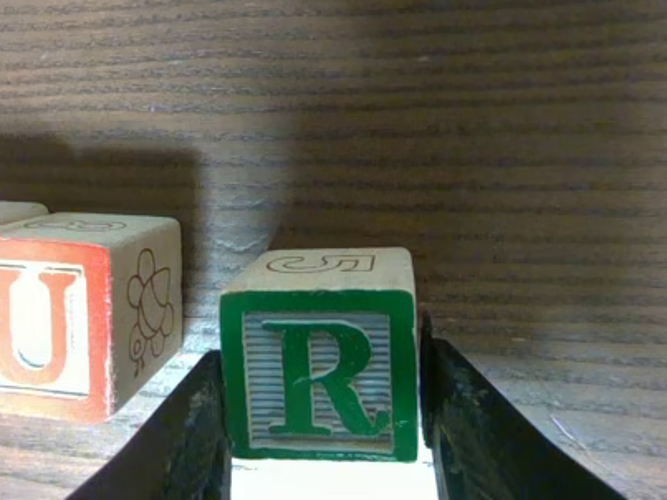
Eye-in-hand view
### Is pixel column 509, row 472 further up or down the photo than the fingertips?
down

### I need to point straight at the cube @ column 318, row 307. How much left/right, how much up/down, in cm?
right 0.1 and up 2.3

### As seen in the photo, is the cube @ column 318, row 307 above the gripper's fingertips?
yes

